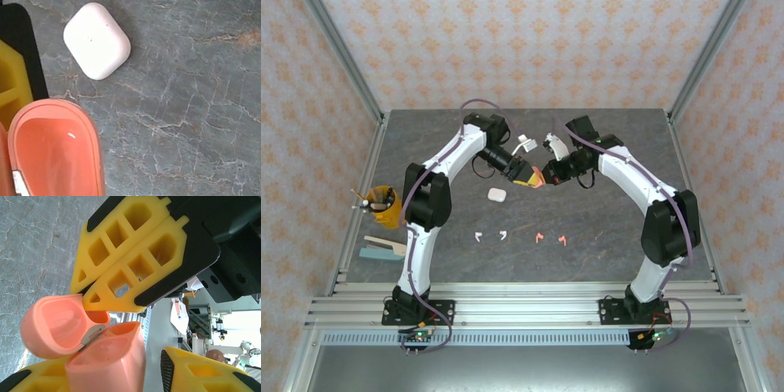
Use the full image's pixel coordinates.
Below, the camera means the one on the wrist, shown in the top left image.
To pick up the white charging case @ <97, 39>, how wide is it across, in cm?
4.4 cm.
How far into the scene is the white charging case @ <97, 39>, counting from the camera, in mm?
261 mm.
